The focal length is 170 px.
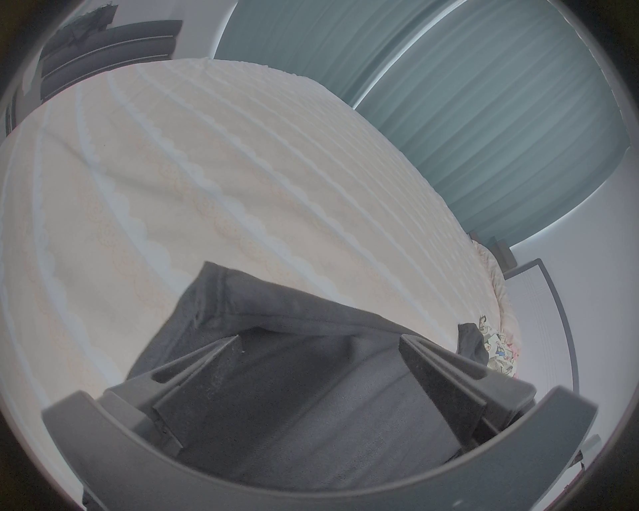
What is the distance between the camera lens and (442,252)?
16.68 inches

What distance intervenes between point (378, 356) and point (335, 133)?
1.577 feet

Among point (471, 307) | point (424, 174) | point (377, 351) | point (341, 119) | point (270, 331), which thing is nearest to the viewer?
point (270, 331)

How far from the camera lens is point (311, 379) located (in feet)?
0.350

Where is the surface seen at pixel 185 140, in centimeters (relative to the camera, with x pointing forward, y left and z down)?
(14.5, 15.3, -13.1)

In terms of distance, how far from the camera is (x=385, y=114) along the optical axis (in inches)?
38.63

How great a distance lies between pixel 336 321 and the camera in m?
0.134

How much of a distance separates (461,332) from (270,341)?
0.390 m

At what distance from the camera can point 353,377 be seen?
0.416ft

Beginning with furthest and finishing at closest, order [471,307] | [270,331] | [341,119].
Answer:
1. [341,119]
2. [471,307]
3. [270,331]

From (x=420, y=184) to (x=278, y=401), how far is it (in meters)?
0.876

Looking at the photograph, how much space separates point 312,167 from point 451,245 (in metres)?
0.557

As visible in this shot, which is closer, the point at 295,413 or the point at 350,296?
the point at 295,413

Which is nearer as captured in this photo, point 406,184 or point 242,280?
point 242,280

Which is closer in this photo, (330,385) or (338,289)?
(330,385)

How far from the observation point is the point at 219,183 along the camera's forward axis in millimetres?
149

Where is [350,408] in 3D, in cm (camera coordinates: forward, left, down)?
(11.1, -2.6, 12.6)

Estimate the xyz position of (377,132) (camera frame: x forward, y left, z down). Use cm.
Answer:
(77.5, -31.3, -65.5)

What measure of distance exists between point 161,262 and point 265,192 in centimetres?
12.1

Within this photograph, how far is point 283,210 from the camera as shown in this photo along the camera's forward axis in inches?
7.02

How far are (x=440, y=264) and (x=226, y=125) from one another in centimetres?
50.6

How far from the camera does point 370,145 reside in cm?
51.8

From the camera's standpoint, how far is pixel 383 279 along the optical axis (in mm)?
218
